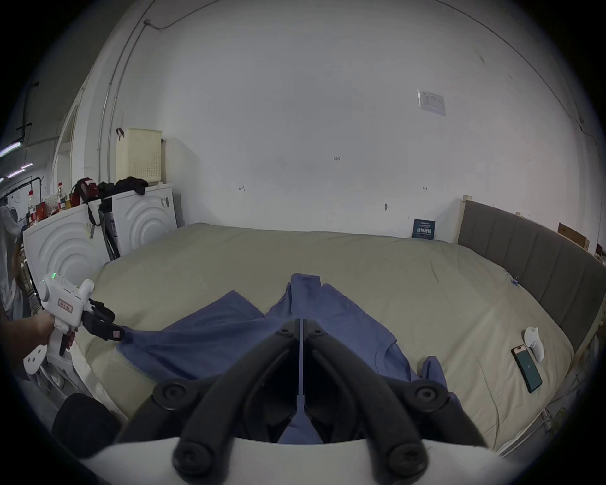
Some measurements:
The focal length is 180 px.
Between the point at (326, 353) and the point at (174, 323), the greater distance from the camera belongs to the point at (174, 323).
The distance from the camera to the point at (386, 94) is 0.809 m.
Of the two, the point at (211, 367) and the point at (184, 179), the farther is the point at (184, 179).
